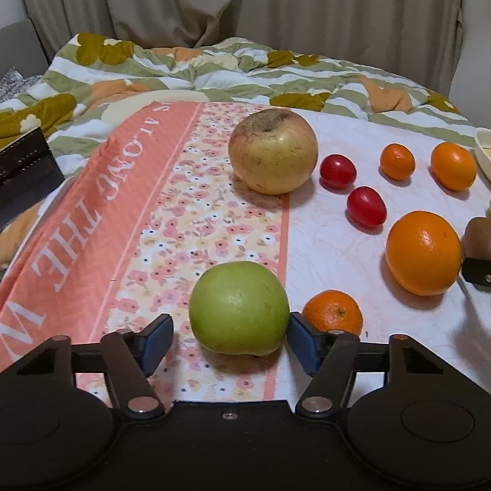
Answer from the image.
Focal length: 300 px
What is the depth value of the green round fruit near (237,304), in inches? Its depth is about 5.1 inches.
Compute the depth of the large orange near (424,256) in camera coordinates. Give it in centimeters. Roughly 15.2 centimeters.
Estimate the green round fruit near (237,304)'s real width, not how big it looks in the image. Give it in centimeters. Close to 4.8 centimeters.
